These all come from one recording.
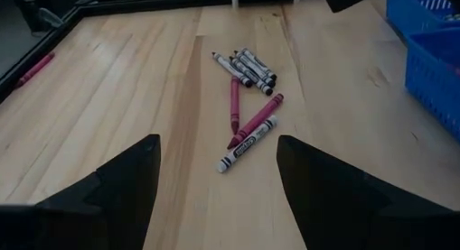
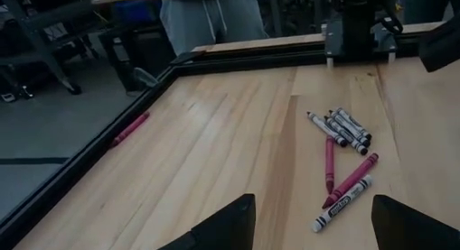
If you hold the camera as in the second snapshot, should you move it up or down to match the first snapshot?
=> Down
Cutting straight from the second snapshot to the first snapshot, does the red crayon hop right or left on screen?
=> Left
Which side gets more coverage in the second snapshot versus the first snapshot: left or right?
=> Left
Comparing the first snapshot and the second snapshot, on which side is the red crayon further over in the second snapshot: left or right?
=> Right
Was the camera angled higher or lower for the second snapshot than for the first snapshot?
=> Higher
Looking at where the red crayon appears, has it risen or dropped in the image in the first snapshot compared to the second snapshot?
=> Risen
